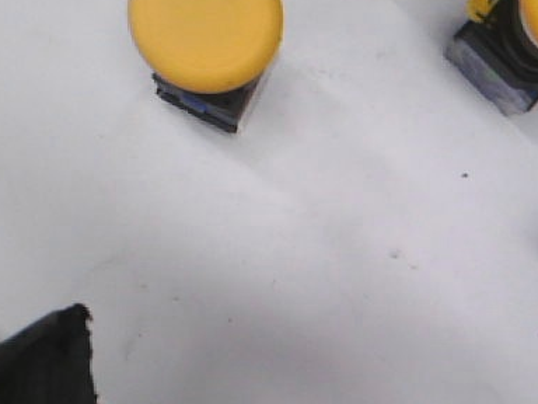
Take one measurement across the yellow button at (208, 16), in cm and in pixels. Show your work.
True size ≈ 3.8 cm
Opposite edges: (129, 16), (282, 16)
Size in the image = 282 - 129 = 153 px
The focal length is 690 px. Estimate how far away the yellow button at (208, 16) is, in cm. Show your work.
Depth = focal length * true size / size in the image = 690 * 3.8 / 153 = 17.1 cm
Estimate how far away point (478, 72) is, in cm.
24.3
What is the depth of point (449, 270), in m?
0.250
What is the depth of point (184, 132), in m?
0.243
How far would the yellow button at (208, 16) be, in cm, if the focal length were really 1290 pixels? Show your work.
Depth = focal length * true size / size in the image = 1290 * 3.8 / 153 = 32.0 cm
